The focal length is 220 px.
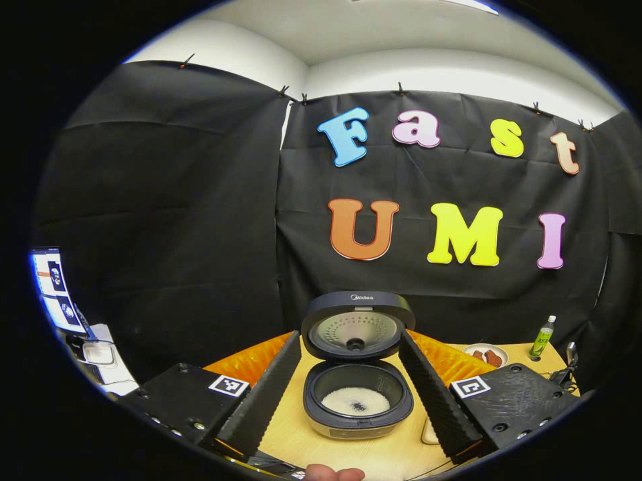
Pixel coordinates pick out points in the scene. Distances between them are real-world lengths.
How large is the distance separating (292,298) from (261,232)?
408mm

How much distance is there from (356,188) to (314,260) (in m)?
0.418

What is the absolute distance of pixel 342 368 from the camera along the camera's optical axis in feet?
1.335

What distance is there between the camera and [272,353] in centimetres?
11.8

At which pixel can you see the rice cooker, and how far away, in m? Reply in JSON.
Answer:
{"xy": [357, 401], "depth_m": 0.369}

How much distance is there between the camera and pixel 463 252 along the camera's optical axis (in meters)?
0.737

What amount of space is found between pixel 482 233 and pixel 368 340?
0.695 m

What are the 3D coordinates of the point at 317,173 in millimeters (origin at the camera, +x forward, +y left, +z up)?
(974, 26, 361)

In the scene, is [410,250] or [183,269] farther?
[410,250]

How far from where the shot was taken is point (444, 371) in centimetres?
7.9

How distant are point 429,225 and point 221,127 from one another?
1.011 metres

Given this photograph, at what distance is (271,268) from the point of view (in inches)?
40.52

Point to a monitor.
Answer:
[52,287]

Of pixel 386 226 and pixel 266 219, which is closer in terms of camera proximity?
pixel 386 226

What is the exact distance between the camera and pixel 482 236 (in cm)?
69.6

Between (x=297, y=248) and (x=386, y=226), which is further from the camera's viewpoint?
(x=297, y=248)

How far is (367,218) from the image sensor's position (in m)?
0.895

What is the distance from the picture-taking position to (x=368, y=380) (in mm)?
406

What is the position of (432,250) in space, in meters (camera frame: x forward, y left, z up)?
(0.791, -0.455, -0.046)
